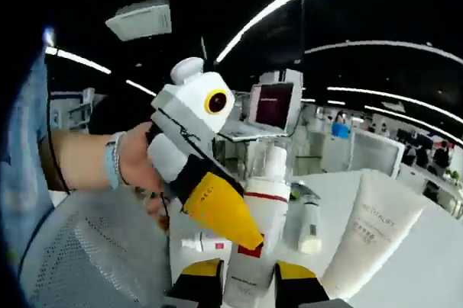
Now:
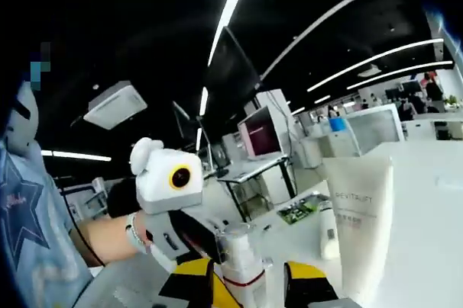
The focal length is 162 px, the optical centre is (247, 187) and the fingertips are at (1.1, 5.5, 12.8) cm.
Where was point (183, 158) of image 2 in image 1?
[223, 88]
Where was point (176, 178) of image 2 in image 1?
[212, 101]
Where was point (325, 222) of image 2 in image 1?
[307, 216]
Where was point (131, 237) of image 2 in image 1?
[109, 164]
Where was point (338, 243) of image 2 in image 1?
[323, 243]
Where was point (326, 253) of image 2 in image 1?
[304, 246]
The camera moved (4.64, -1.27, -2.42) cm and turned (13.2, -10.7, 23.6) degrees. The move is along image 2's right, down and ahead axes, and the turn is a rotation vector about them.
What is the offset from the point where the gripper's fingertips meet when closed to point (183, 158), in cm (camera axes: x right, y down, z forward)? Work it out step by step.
Match in image 1: (223, 88)
Lens distortion: large, but it mostly cancels out here
With the camera's turn undone = (223, 88) rotated by (-13.2, 10.7, -23.6) degrees = (228, 144)
Disparity in x = 228 - 183 = 45 px
Pixels from centre = 228 - 247 = -19 px
Depth = (focal length * move right - pixels from centre * move ahead) / disparity = (162 * 4.64 - (-19) * (-2.42)) / 45 = (751.68 - 45.98) / 45 = 705.7 / 45 = 15.7 cm
Right of the camera ≈ -6.6 cm
Down from the camera ≈ -3.1 cm
Offset = (right, down, depth) - fingertips = (-6.6, -3.1, 15.7) - (1.1, 5.5, 12.8) = (-7.7, -8.6, 2.9) cm
Between the fingers? no
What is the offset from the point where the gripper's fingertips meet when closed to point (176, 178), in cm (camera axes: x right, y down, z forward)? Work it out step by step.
Match in image 1: (212, 101)
Lens distortion: large, but it mostly cancels out here
With the camera's turn undone = (212, 101) rotated by (-13.2, 10.7, -23.6) degrees = (223, 158)
Disparity in x = 223 - 176 = 47 px
Pixels from centre = 223 - 247 = -24 px
Depth = (focal length * move right - pixels from centre * move ahead) / disparity = (162 * 4.64 - (-24) * (-2.42)) / 47 = (751.68 - 58.08) / 47 = 693.6 / 47 = 14.8 cm
Right of the camera ≈ -7.0 cm
Down from the camera ≈ -0.9 cm
Offset = (right, down, depth) - fingertips = (-7.0, -0.9, 14.8) - (1.1, 5.5, 12.8) = (-8.1, -6.4, 2.0) cm
Between the fingers? no
